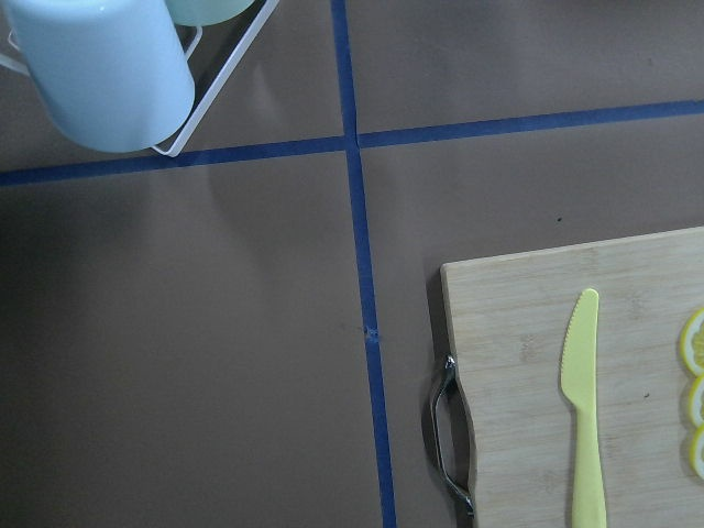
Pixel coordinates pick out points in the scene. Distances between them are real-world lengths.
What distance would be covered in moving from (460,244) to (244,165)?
0.157 metres

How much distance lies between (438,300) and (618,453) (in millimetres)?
159

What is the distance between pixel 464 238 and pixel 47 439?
325mm

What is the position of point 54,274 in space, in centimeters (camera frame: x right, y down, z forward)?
(-20.7, 0.5, 35.5)

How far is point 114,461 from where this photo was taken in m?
0.361

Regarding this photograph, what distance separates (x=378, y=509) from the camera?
1.193 feet

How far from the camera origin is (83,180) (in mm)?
351

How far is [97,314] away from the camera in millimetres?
356

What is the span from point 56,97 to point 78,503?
0.935ft

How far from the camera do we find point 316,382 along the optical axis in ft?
1.178

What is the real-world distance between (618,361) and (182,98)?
0.314 m

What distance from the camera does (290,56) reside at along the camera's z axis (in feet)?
1.134

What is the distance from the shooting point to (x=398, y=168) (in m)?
0.349

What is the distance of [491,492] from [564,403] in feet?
0.260

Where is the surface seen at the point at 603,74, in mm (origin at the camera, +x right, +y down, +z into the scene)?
(168, -129, 342)

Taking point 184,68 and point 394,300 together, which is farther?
point 394,300

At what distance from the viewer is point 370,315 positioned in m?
0.356

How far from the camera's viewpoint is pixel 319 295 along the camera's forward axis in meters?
0.355

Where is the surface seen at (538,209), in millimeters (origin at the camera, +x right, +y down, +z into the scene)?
(127, -39, 349)

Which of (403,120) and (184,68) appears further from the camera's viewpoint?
(403,120)

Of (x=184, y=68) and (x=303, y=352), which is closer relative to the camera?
(x=184, y=68)
